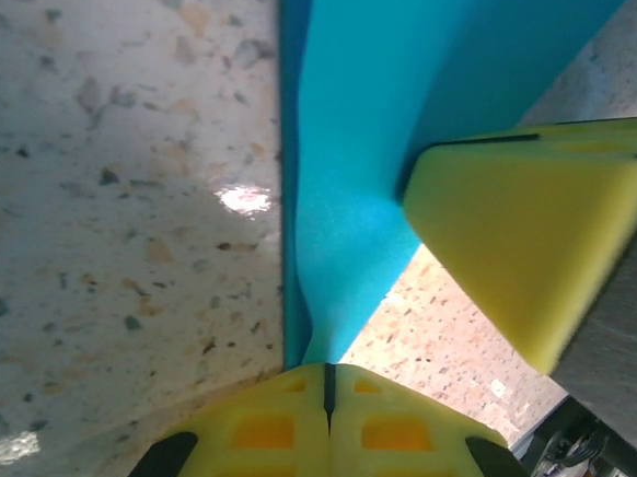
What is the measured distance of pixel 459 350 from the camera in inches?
5.68

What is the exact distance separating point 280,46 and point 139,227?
31 mm

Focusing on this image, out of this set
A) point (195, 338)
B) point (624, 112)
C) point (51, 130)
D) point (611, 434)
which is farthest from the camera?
point (611, 434)

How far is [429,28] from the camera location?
0.071 meters

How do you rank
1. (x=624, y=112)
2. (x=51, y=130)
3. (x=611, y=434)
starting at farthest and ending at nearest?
(x=611, y=434), (x=624, y=112), (x=51, y=130)

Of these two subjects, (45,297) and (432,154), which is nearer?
(45,297)

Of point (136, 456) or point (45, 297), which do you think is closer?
point (45, 297)

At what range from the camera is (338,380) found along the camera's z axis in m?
0.081

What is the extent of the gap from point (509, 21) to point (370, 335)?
0.247ft

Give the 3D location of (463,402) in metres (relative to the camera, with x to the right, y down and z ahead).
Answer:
(0.059, 0.066, 0.172)

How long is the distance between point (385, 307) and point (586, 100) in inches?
3.33

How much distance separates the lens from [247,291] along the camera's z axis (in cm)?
7.4

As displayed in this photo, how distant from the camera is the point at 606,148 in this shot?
68 mm

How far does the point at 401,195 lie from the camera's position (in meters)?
0.085

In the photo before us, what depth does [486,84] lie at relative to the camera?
0.088 m

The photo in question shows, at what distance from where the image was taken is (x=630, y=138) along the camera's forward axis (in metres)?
0.069

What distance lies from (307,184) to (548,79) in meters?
0.073

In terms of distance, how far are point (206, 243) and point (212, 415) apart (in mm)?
28

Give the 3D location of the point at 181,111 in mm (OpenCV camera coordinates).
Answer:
(-17, -16, 54)

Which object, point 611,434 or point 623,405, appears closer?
point 623,405

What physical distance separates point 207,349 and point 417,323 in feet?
0.208

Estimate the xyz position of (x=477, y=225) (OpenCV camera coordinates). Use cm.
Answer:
(2.7, -0.2, 7.1)

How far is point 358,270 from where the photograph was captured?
0.284 feet
